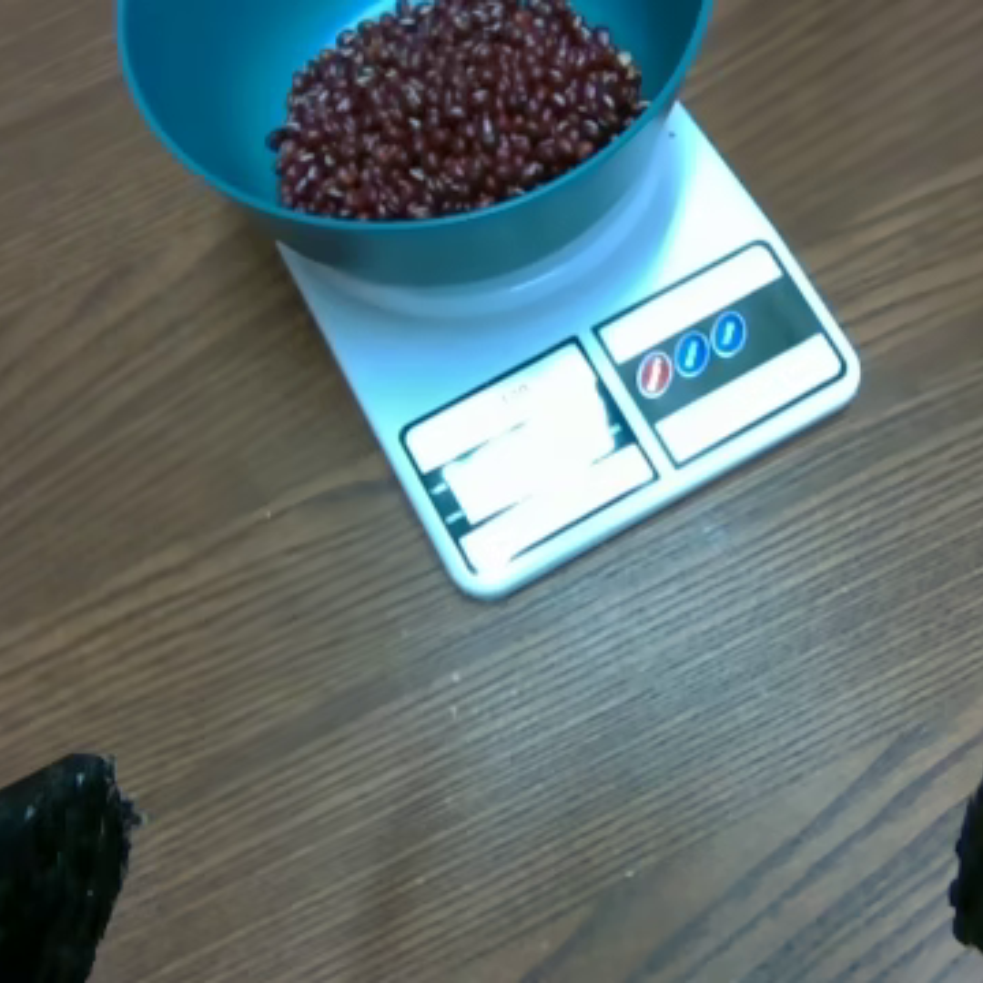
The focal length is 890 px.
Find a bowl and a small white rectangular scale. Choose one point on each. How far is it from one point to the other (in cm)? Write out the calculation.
Bowl: at (217, 53), depth ≈ 28.1 cm
Small white rectangular scale: at (574, 383), depth ≈ 29.3 cm
Difference across the image ≈ 15.5 cm
Depth difference = 29.3 − 28.1 = 1.2 cm
Total distance = √(difference across the image² + depth difference²) = √(15.5² + 1.2²) = 15.5 cm
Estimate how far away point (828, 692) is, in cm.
27.7
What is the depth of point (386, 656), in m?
0.290
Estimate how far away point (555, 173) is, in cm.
26.9
